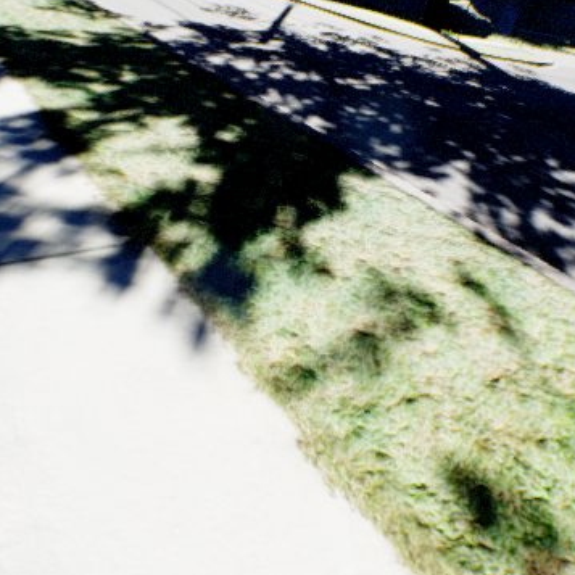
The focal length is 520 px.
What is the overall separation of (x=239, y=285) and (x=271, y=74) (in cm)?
490

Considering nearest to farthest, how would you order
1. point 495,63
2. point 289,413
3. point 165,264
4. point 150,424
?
1. point 150,424
2. point 289,413
3. point 165,264
4. point 495,63

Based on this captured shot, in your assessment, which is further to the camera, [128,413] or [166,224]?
[166,224]

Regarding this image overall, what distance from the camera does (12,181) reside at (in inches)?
105

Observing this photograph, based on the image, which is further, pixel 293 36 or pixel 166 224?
pixel 293 36

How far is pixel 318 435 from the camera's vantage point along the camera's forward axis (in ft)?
5.68

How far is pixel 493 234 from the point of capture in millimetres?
3263

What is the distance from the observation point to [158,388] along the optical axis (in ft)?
5.81

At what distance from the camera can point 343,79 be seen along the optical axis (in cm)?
696

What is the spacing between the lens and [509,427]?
1914 millimetres

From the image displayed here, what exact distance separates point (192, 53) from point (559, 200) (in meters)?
4.85

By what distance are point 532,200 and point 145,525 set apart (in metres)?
3.98

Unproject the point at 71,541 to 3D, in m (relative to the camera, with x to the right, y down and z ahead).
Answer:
(-0.51, 0.58, 1.36)

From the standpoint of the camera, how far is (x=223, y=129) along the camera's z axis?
3.92 m

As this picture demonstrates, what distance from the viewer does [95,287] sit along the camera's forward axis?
6.95 ft

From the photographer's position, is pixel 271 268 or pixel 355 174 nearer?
pixel 271 268

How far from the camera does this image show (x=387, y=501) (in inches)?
62.6

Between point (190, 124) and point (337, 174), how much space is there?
123cm

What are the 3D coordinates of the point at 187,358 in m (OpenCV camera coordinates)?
(-0.35, 0.24, 1.90)

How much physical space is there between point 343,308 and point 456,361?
510 millimetres

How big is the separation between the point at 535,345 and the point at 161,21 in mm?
8088

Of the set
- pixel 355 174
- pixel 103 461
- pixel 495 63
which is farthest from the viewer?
pixel 495 63

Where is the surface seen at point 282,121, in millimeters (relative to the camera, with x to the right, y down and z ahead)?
(-42, -1474, 4395)
